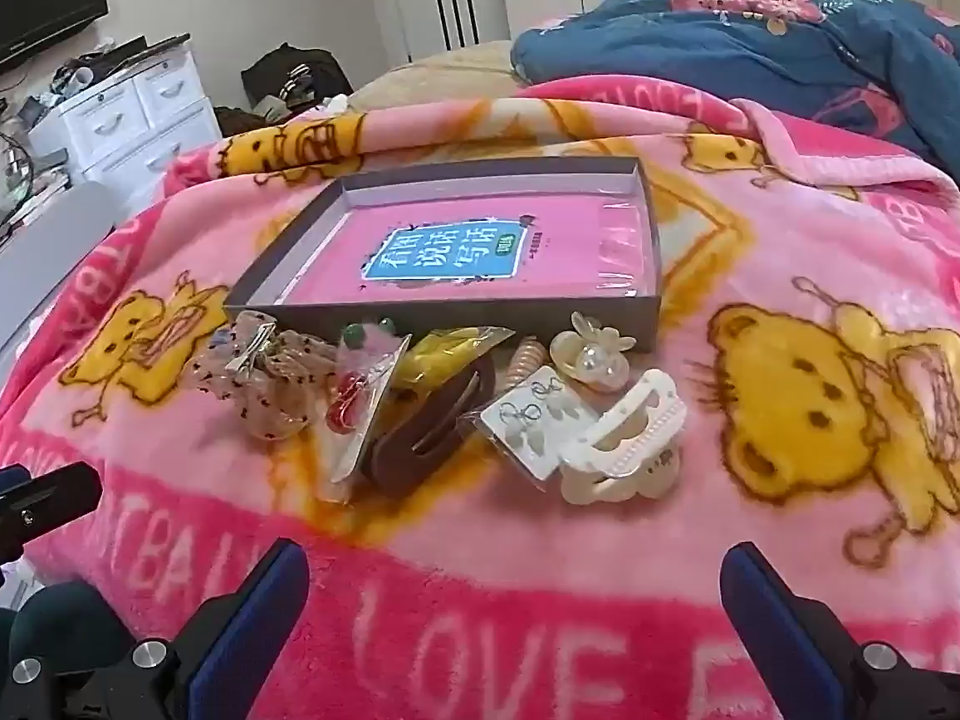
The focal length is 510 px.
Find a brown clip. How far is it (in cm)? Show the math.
Pixel: (415, 449)
Edge pixels: (420, 407), (457, 449)
Apparent size = sqrt((457 - 420)^2 + (449 - 407)^2) = 56 px
Physical size: about 2.9 cm
Distance = focal length * physical size / apparent size = 510 * 2.9 / 56 = 26.4 cm
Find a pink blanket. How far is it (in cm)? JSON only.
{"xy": [502, 659], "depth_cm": 18.6}
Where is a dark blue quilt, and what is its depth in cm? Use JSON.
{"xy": [890, 67], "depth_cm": 41.5}
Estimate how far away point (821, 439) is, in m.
0.23
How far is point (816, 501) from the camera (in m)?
0.21
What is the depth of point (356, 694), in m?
0.19
